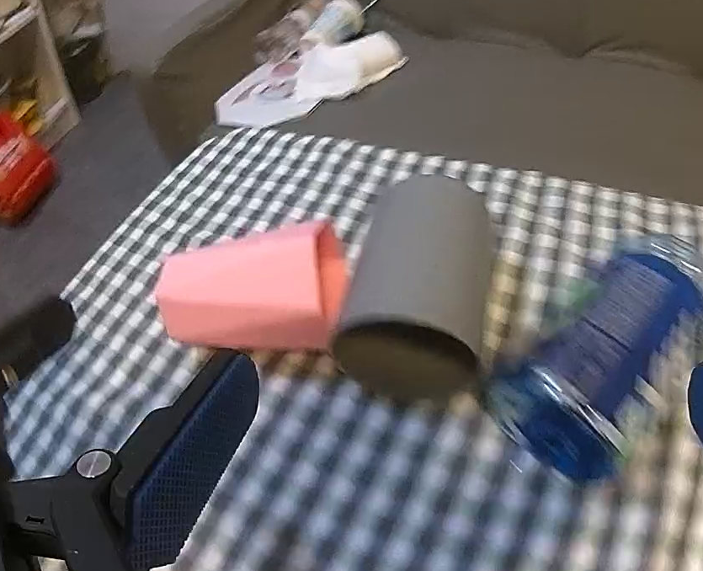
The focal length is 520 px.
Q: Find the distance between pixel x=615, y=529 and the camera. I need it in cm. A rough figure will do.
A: Roughly 19 centimeters.
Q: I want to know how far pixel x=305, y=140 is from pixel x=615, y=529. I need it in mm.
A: They're about 354 millimeters apart.
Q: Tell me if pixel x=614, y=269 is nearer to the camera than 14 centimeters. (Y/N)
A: N
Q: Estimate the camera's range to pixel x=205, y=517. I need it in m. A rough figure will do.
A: About 0.23 meters.
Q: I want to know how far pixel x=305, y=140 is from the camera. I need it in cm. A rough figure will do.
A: 42 centimeters, roughly.
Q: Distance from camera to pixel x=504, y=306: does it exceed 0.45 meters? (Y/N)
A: N
